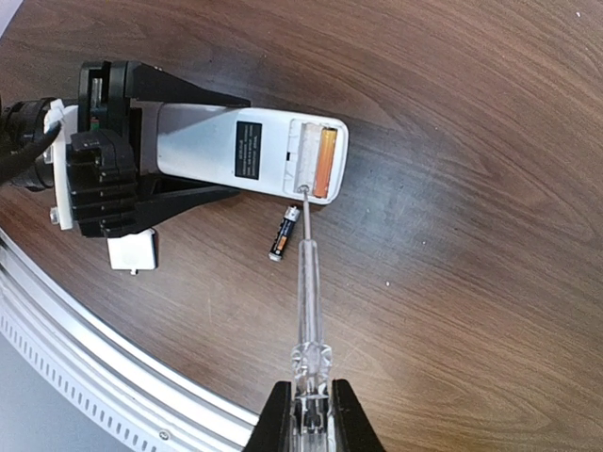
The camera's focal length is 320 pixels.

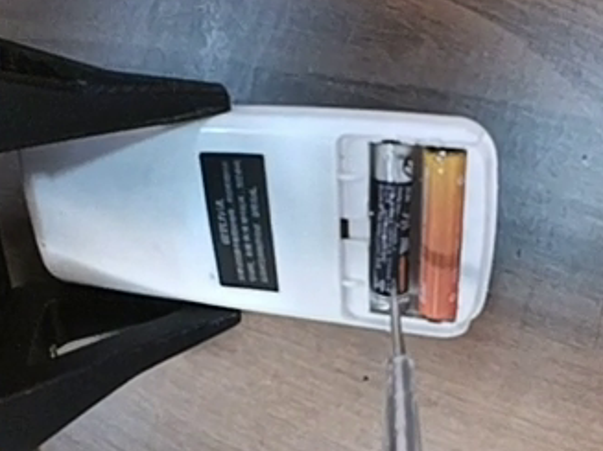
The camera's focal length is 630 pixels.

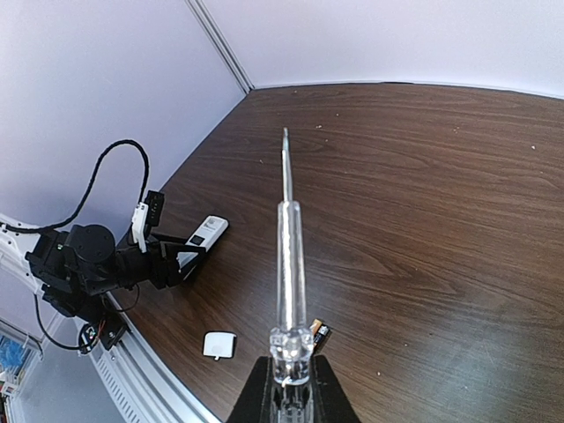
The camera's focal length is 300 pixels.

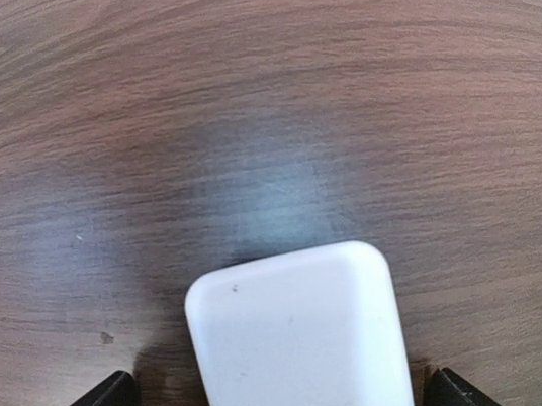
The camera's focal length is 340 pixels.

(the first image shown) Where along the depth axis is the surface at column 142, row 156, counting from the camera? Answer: Depth: 0.206 metres.
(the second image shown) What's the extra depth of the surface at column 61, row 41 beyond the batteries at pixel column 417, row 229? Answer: The gap is 0.055 metres.
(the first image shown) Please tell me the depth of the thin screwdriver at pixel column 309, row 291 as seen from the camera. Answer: 0.096 metres or so.
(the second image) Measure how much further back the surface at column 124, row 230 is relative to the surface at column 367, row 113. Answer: The surface at column 124, row 230 is farther by 0.025 metres.
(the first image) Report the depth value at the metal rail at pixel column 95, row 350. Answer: I'd say 0.254 metres.
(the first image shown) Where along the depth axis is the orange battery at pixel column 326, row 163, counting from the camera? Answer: Depth: 0.192 metres.
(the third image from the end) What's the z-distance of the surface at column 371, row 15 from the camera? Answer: Close to 0.165 metres.
